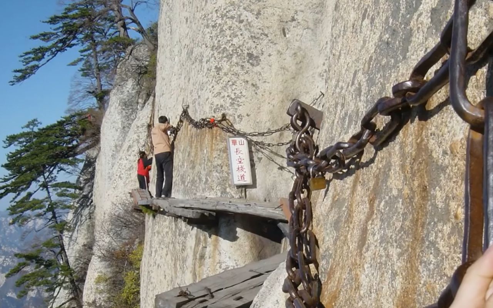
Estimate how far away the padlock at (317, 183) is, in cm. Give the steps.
Edges: (309, 183), (326, 183)
Physical span ≈ 6.8 cm
Apparent span = 326 − 309 = 17 px
Focal length ≈ 480 px
Distance from the camera = focal length × physical span ÷ apparent span = 480 × 6.8 ÷ 17 = 192.0 cm
